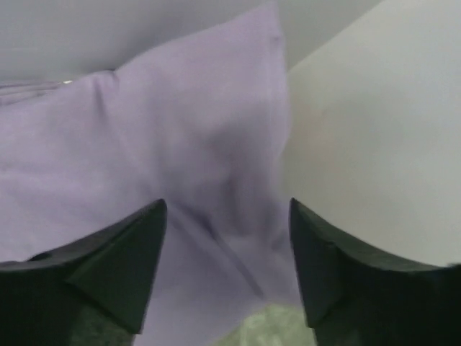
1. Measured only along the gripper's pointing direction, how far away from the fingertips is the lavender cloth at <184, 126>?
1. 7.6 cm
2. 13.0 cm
1. 7.6 cm
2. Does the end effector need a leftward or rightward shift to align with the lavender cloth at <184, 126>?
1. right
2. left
2. left
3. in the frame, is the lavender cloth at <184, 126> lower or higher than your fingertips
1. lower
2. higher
2. higher
